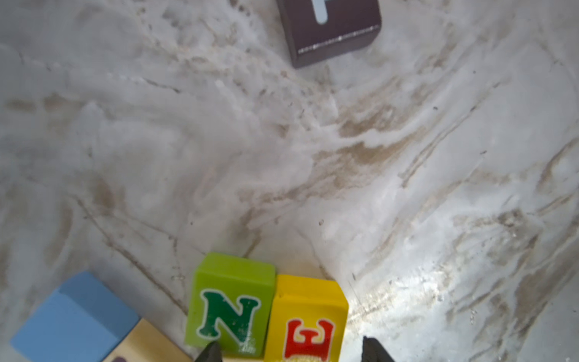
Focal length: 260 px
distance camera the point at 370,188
10.7 centimeters

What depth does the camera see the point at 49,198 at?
10.2 centimeters

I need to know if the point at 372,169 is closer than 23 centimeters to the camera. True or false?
true

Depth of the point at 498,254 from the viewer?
11.1 centimeters

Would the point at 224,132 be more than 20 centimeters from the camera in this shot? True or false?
false

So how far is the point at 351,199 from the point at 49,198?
12.0 centimeters

